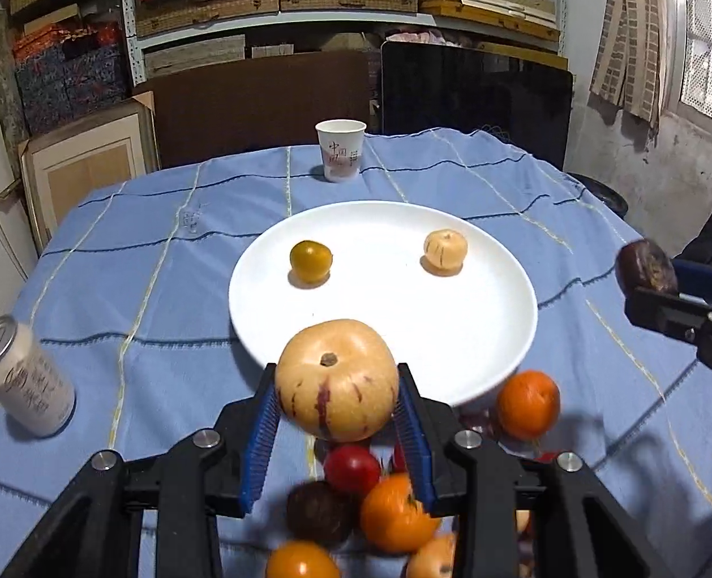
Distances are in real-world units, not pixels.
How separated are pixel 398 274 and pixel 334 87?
3.687 feet

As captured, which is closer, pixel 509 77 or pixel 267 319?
pixel 267 319

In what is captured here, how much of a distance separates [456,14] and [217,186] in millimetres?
1242

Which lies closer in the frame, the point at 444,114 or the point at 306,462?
the point at 306,462

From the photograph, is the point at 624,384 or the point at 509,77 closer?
the point at 624,384

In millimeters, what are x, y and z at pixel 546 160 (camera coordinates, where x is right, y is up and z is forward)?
(960, 637, 1471)

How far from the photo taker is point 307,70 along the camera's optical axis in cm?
110.3

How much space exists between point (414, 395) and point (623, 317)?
1.108 ft

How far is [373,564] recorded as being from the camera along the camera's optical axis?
153 mm

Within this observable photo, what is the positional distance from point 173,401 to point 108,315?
13.9 cm

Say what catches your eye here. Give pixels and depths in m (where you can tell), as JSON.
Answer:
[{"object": "white plate", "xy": [499, 306], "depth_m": 0.291}, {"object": "drink can", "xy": [24, 376]}, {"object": "small yellow-green fruit", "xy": [311, 261], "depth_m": 0.299}, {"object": "paper cup", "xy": [341, 150], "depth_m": 0.467}, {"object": "pale peach-coloured fruit", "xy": [445, 252], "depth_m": 0.318}]

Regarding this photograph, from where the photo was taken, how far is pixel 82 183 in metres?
0.984

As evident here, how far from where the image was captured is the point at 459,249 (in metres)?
0.320

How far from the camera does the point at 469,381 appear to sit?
232mm

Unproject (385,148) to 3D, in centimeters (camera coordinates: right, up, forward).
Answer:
(5.6, 26.0, 60.8)

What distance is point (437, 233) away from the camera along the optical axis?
32.7 cm

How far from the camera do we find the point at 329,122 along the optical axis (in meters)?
0.485

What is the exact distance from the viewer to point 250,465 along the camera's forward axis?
0.225 ft
